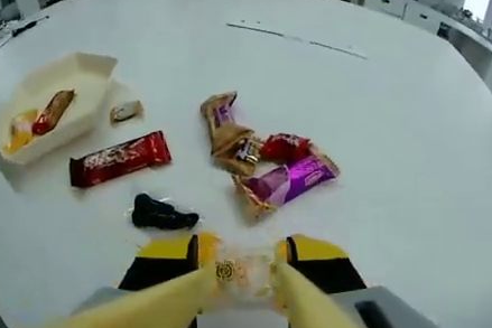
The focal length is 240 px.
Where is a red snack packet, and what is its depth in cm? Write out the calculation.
Pixel: (282, 148)
Opposite edges: (261, 148), (311, 148)
Apparent size = 311 − 261 = 50 px
Physical size ≈ 4.2 cm
Depth = focal length × physical size ÷ apparent size = 240 × 4.2 ÷ 50 = 20.2 cm
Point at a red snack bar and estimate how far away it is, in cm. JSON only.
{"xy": [126, 158], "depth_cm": 18.8}
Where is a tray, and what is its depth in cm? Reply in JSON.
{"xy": [86, 74], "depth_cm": 29.7}
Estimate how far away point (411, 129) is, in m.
0.245
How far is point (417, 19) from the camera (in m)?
1.454
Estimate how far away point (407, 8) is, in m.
1.452
